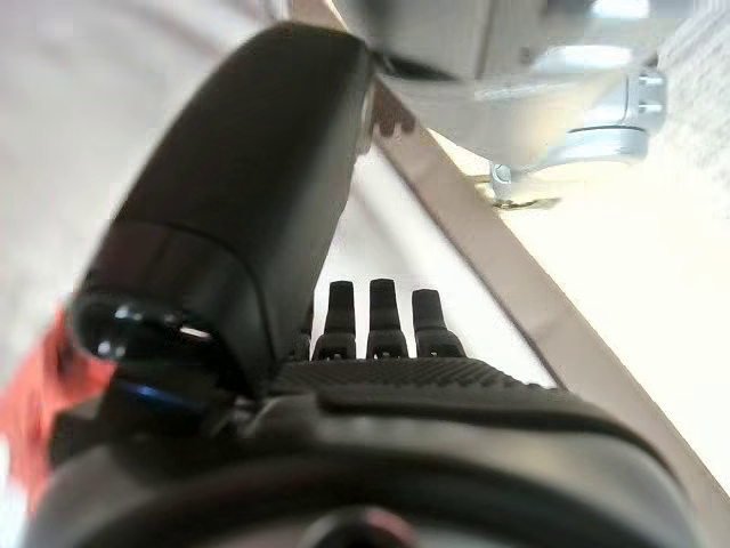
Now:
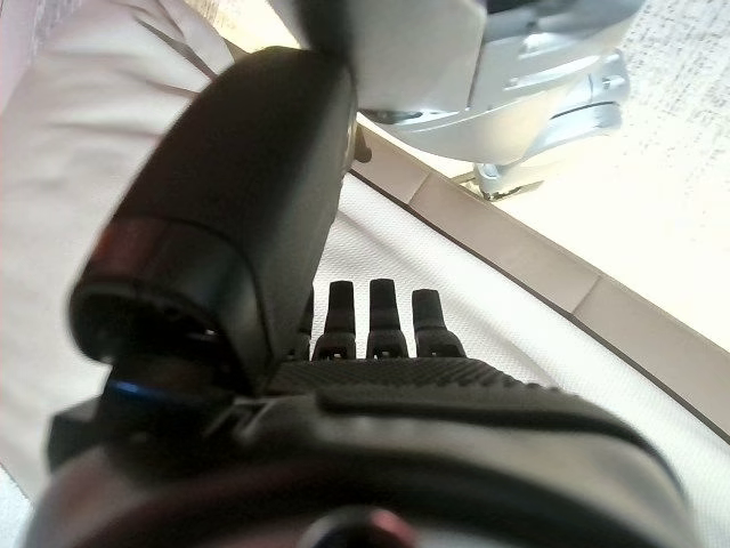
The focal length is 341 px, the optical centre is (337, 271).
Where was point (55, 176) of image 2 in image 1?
[51, 35]
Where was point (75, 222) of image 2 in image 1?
[59, 88]
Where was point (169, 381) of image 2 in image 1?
on the gripper
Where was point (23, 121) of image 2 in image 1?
out of view
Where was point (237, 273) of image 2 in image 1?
on the gripper
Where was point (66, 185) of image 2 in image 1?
[59, 47]
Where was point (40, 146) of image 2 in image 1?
out of view
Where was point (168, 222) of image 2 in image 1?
on the gripper
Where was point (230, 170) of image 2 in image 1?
on the gripper
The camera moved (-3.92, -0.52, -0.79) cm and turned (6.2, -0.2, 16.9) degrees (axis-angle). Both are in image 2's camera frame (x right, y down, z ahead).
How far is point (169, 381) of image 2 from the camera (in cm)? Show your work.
Match in image 1: it moves with the camera, so can't triangulate
Depth: about 5.3 cm
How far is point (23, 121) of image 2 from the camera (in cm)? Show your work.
Match in image 1: out of view, so can't triangulate
Depth: about 43.3 cm
